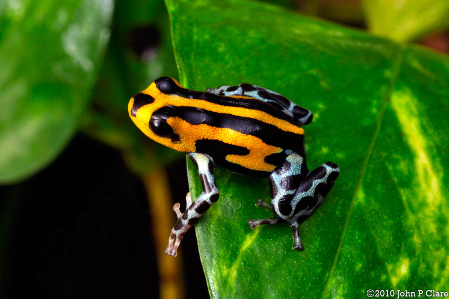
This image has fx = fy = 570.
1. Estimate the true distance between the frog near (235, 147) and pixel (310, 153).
roughly 0.8 cm
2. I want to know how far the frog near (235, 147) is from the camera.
roughly 5.4 cm
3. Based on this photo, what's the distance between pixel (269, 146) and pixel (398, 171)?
roughly 1.3 cm
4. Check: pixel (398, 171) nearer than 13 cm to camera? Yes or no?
yes
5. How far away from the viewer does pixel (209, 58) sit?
roughly 5.6 cm
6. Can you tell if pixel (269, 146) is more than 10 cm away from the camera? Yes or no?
no
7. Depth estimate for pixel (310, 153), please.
roughly 5.7 cm
